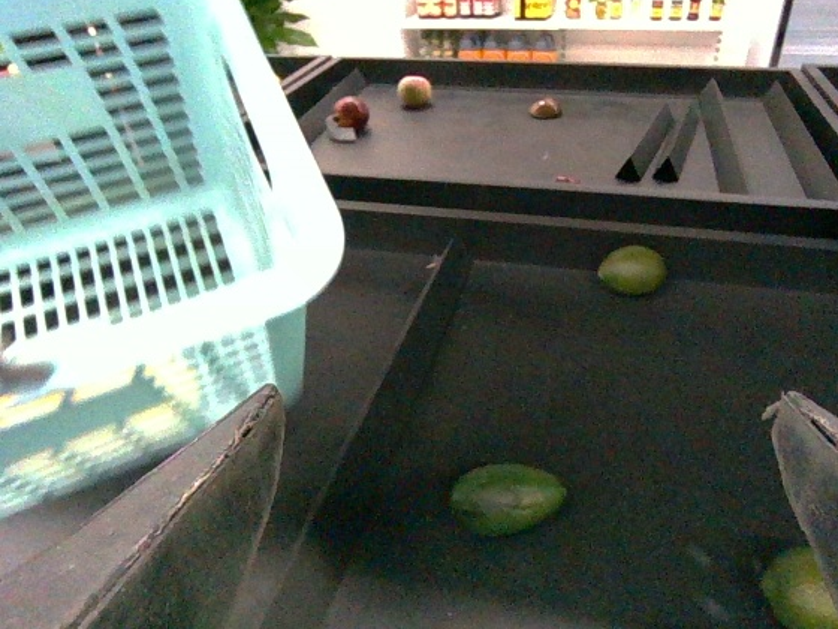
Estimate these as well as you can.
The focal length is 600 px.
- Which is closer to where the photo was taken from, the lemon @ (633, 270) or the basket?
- The basket
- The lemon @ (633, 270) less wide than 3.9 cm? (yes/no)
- No
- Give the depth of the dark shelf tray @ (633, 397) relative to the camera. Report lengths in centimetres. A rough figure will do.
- 66 cm
